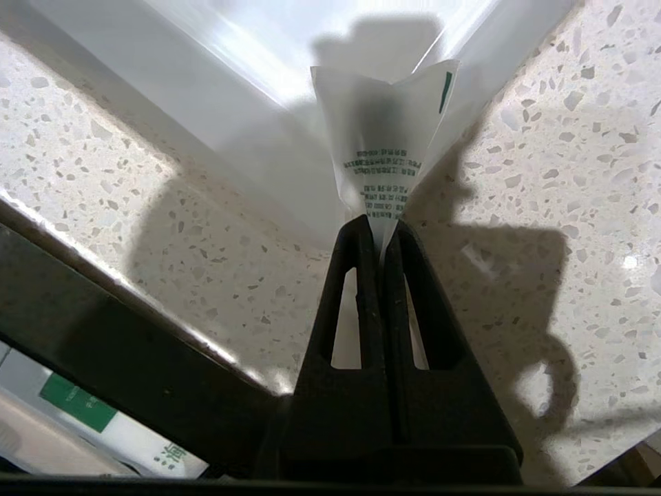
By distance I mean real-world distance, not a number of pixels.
distance between the spot at pixel (552, 189) and the spot at pixel (122, 270)	15.5 centimetres
Euclidean distance the spot at pixel (186, 288) to the spot at pixel (3, 381)	8.0 centimetres
the spot at pixel (552, 189) distance from lens	13.9 centimetres
measured depth of the spot at pixel (186, 288)	17.1 centimetres
